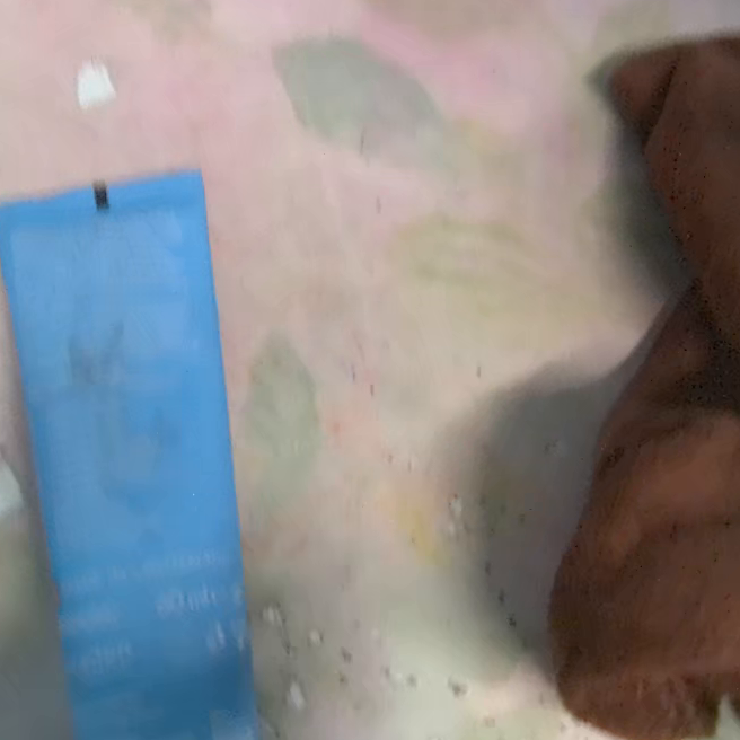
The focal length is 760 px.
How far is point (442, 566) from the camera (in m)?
0.165
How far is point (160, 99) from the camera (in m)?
0.178
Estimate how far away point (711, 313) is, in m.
0.176
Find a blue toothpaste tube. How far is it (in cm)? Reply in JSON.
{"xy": [105, 252], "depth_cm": 14.5}
